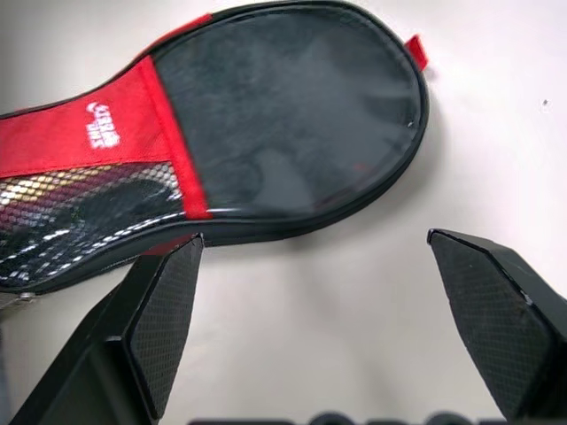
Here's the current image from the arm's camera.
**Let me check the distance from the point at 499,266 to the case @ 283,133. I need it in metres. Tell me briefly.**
Measured point to point, the point at 499,266 and the case @ 283,133 are 0.155 m apart.

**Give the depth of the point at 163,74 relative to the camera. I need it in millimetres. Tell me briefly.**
The depth of the point at 163,74 is 222 mm.

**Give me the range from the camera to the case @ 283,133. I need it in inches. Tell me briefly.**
From the viewpoint of this photo, the case @ 283,133 is 8.3 in away.

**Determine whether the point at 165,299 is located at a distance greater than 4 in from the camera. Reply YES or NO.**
NO

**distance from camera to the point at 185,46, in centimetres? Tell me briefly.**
The point at 185,46 has a depth from the camera of 23.0 cm.

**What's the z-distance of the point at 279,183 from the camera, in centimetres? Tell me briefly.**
The point at 279,183 is at a depth of 19.3 cm.

